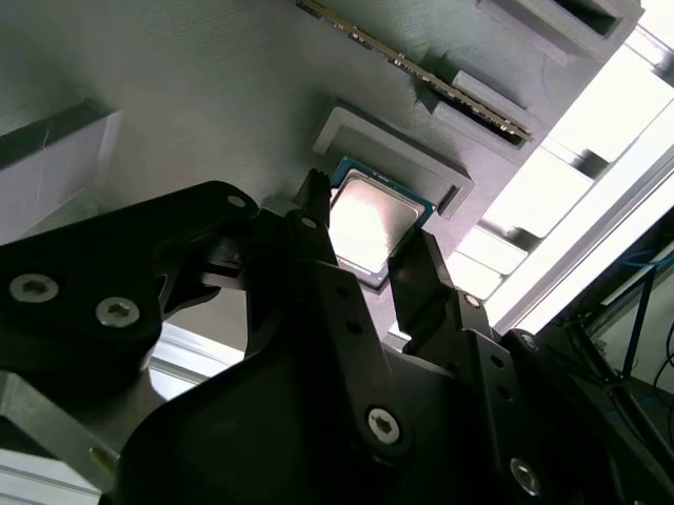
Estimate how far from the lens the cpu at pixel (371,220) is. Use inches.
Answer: 6.1in
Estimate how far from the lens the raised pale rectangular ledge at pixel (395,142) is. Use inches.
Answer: 5.7in
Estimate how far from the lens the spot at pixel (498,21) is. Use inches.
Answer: 5.2in
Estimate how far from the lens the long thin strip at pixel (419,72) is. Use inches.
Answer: 4.7in
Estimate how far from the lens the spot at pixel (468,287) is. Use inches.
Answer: 7.9in
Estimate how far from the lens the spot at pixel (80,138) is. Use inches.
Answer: 5.4in
